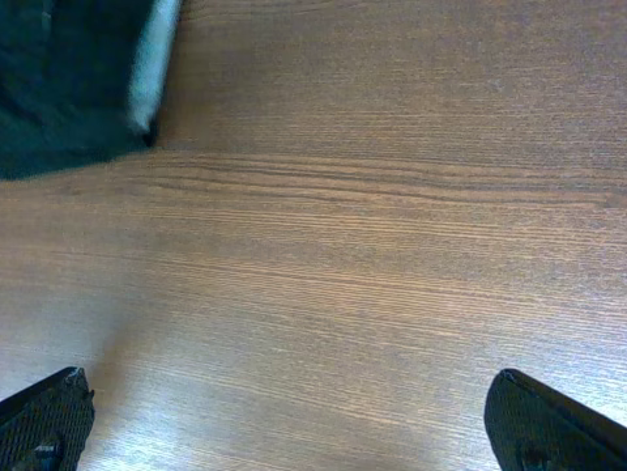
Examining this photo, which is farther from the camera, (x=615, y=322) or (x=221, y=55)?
(x=221, y=55)

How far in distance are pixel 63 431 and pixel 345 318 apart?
28.6 cm

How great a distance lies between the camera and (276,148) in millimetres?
383

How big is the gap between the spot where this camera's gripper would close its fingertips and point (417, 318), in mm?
264

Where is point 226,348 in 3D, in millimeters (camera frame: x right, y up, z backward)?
(-79, -102, -378)

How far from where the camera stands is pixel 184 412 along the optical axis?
1.258 ft

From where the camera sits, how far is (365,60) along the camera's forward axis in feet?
1.211

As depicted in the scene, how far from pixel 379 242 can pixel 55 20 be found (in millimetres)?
412

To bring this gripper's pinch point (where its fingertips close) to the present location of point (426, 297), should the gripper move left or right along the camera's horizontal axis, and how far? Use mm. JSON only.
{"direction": "right", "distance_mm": 95}

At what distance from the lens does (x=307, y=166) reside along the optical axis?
374mm

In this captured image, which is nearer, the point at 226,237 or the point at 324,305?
the point at 324,305

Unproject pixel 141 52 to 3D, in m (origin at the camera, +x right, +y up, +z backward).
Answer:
(-0.169, 0.179, -0.404)

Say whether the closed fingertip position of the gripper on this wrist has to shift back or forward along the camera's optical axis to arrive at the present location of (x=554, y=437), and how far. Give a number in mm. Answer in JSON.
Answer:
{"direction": "back", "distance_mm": 20}

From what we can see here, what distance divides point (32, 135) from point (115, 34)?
0.455 feet

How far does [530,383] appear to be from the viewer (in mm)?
85

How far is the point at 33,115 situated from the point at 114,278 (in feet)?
0.634

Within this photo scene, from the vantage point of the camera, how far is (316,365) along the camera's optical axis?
14.08 inches

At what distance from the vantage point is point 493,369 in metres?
0.325

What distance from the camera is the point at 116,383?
1.324ft

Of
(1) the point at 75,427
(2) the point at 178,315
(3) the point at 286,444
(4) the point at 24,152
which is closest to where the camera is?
(1) the point at 75,427

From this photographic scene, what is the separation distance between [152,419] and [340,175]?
0.286 m

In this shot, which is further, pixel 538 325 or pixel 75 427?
pixel 538 325

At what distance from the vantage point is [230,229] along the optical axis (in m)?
0.387

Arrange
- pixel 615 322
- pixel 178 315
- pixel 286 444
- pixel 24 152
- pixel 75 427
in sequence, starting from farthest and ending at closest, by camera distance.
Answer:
1. pixel 24 152
2. pixel 178 315
3. pixel 286 444
4. pixel 615 322
5. pixel 75 427

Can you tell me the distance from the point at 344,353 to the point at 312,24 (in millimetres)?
293

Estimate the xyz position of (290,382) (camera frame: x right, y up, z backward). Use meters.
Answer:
(-0.020, -0.126, -0.362)

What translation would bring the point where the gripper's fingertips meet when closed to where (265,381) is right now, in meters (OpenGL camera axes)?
(-0.036, -0.092, -0.273)
